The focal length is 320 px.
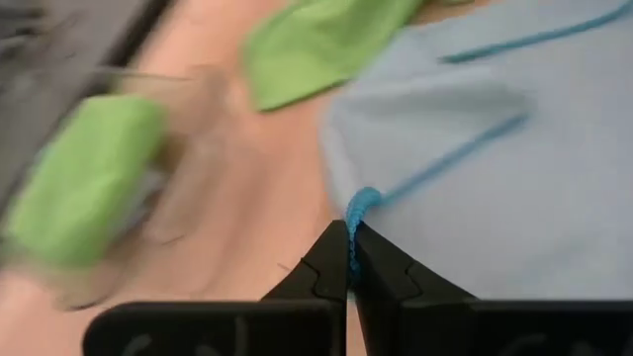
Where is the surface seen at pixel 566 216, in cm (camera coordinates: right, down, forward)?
(18.1, 2.6, 23.1)

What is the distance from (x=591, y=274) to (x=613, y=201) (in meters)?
0.06

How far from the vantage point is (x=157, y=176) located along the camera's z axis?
0.31 m

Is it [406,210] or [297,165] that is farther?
[297,165]

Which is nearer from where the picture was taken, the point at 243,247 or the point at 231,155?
the point at 243,247

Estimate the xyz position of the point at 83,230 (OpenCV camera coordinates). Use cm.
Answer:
(-18.5, 4.0, 24.9)

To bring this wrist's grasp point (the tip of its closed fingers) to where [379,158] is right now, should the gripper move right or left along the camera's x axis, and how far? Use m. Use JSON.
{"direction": "right", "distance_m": 0.041}

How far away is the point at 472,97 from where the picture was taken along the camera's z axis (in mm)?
275

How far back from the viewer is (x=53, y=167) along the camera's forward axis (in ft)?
0.92

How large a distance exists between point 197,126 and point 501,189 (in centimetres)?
29.6

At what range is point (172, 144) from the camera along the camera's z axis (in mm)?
338

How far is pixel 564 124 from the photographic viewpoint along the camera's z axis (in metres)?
0.26

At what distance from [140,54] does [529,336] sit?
19.04 inches

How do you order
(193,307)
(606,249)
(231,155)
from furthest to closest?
(231,155) > (606,249) > (193,307)

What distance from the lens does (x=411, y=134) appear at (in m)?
0.28

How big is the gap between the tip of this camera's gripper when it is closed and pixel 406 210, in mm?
156

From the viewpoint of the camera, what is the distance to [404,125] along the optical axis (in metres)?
0.28

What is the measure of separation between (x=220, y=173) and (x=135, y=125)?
0.272 feet

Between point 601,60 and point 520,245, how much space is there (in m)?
0.18

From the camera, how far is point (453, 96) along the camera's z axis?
277 millimetres

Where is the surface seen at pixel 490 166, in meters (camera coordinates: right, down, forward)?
(0.138, -0.011, 0.258)

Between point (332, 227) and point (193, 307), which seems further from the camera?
point (332, 227)

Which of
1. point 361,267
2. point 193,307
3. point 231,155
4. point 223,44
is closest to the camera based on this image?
point 193,307

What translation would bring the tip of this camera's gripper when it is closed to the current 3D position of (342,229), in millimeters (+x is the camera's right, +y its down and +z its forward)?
(-3, -4, -13)

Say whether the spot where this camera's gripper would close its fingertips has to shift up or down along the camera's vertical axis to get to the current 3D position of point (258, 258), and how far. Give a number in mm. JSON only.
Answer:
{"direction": "down", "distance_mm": 47}

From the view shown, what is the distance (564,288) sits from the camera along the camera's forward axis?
0.21 metres

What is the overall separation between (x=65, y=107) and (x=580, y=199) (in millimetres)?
517
